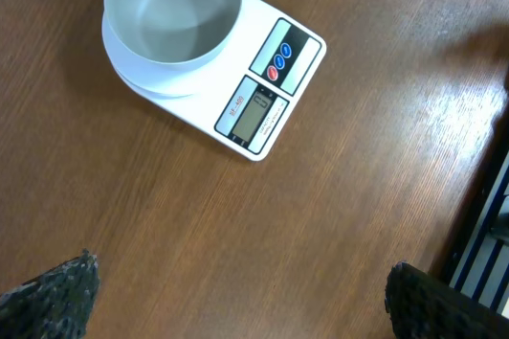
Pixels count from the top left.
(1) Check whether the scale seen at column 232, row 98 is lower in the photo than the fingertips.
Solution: No.
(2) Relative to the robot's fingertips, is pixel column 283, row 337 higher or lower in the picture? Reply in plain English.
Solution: Pixel column 283, row 337 is lower in the picture.
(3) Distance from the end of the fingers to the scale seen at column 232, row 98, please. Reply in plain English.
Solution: approx 0.253 metres
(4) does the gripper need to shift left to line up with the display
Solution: no
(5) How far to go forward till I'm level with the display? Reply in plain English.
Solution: 0.250 metres from the fingertips.
